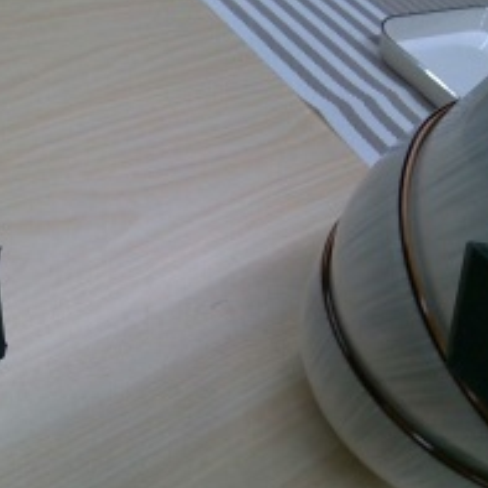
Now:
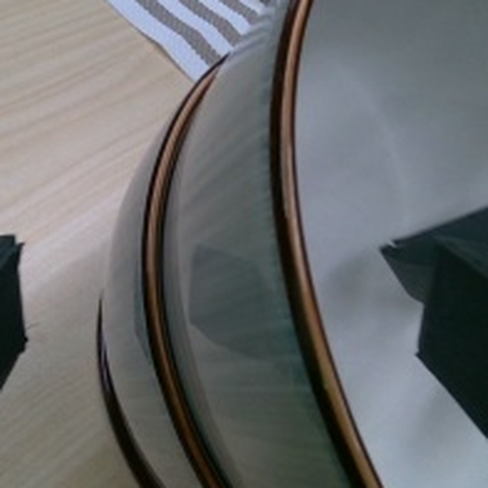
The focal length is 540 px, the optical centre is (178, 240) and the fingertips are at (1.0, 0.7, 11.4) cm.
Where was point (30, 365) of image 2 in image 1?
[221, 329]
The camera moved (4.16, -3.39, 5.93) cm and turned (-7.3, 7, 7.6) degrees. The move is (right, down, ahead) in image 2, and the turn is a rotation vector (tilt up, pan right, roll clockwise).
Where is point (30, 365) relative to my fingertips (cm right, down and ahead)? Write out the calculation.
In image 1: (221, 329)
Lens distortion: small
Corrected for the turn = (221, 329) rotated by (7.3, -7, -7.6) degrees = (162, 257)
Shift in x = 162 - 30 = 132 px
Pixels from centre = 162 - 178 = -16 px
Depth = (focal length · move right - pixels from centre · move ahead) / shift = (540 · 4.16 - (-16) · 5.93) / 132 = (2246.4 - (-94.88)) / 132 = 2341.28 / 132 = 17.7 cm
Right of the camera = (x - centre x) · depth / focal length = (30 - 178) · 17.7 / 540 = -4.9 cm
Down from the camera = (y - centre y) · depth / focal length = (365 - 240) · 17.7 / 540 = 4.1 cm
Offset = (right, down, depth) - fingertips = (-4.9, 4.1, 17.7) - (1.0, 0.7, 11.4) = (-5.9, 3.4, 6.3) cm
Between the fingers? no
